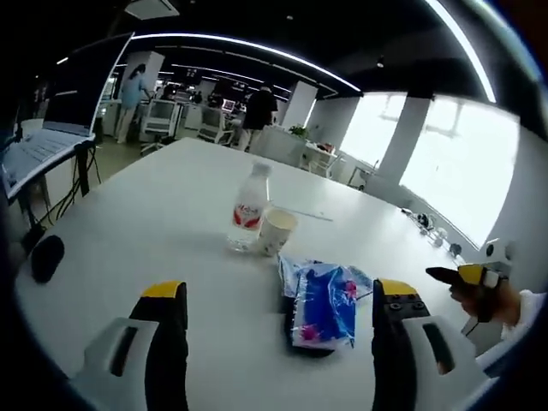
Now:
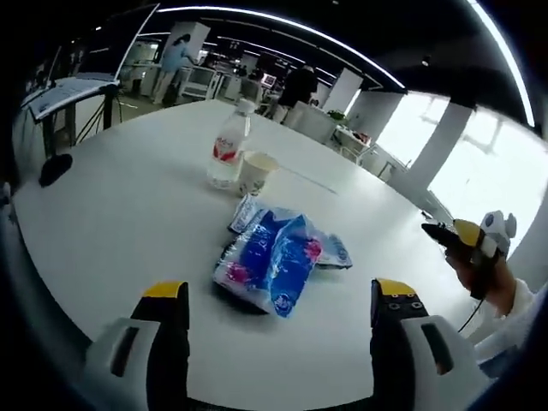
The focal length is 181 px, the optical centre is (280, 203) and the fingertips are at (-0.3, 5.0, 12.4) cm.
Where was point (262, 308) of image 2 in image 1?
[335, 350]
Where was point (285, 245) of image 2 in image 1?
[333, 294]
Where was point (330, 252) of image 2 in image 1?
[357, 283]
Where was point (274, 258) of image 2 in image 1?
[335, 310]
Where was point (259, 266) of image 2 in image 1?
[322, 319]
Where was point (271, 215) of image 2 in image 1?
[313, 272]
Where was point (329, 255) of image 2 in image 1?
[358, 287]
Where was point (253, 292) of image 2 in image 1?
[329, 341]
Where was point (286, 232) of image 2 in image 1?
[332, 284]
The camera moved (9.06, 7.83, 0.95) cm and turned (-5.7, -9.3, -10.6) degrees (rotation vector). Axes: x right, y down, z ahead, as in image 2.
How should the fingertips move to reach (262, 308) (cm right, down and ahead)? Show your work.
In image 1: (335, 350)
Lens distortion: too large to triangulate
Estimated depth ≈ 17.2 cm
Right of the camera ≈ -1.9 cm
Down from the camera ≈ 11.3 cm
Offset = (right, down, depth) - fingertips = (-1.9, 11.3, 17.2) - (-0.3, 5.0, 12.4) = (-1.6, 6.3, 4.8) cm
Between the fingers? no
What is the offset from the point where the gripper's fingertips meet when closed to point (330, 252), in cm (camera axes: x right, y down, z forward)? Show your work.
In image 1: (357, 283)
Lens distortion: too large to triangulate
Estimated depth ≈ 29.8 cm
Right of the camera ≈ 8.8 cm
Down from the camera ≈ 8.4 cm
Offset = (right, down, depth) - fingertips = (8.8, 8.4, 29.8) - (-0.3, 5.0, 12.4) = (9.1, 3.4, 17.4) cm
Between the fingers? no
